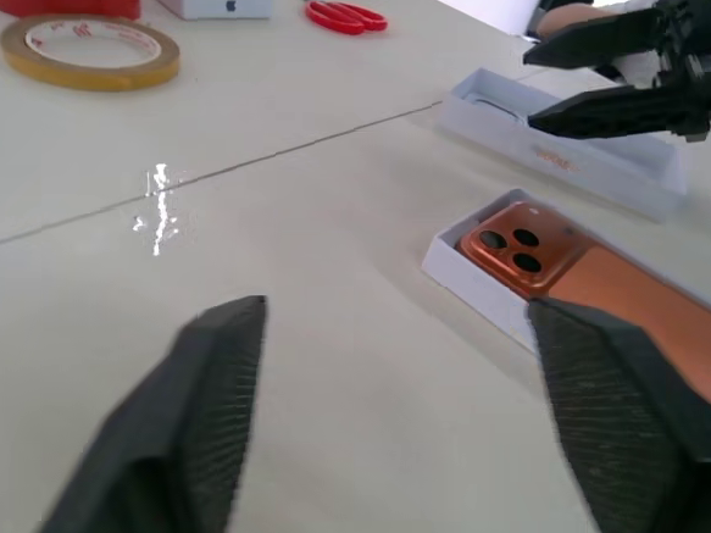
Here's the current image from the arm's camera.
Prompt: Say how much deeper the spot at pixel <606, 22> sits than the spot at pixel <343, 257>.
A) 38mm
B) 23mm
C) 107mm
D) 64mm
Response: A)

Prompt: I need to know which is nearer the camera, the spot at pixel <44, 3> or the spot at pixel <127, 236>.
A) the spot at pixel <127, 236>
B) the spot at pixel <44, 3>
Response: A)

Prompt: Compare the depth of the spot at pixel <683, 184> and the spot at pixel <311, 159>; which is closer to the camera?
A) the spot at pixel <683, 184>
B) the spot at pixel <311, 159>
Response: B)

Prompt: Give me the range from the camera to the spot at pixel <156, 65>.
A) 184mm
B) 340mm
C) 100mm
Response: B)

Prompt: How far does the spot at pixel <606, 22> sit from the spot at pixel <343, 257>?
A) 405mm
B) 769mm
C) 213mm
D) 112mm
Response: C)

